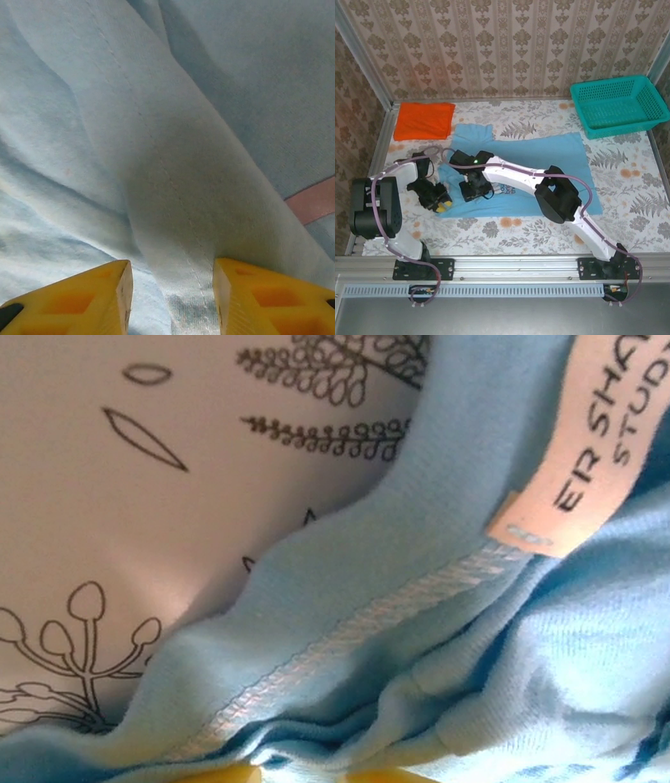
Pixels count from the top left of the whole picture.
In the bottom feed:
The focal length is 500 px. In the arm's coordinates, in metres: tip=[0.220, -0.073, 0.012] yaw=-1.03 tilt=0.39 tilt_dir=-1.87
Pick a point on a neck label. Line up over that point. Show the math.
Neck label: pixel (596, 428)
Spot straight below the gripper: (295, 778)
Offset right in the image ≈ 0.031 m
Offset up in the image ≈ 0.067 m
Image right, in the arm's axes = (cos(yaw), sin(yaw)) = (cos(-1.03), sin(-1.03)) = (0.515, -0.857)
Image up, in the arm's axes = (-sin(yaw), cos(yaw)) = (0.857, 0.515)
Move = offset right × image right + offset up × image up = 0.031 × (0.515, -0.857) + 0.067 × (0.857, 0.515) = (0.073, 0.008) m
Target = tip + move = (0.220, -0.073) + (0.073, 0.008) = (0.293, -0.065) m
Distance to move = √(0.073² + 0.008²) = 0.073 m
Lined up before moving (within 0.02 m)? 0.073 ≥ 0.02, so no
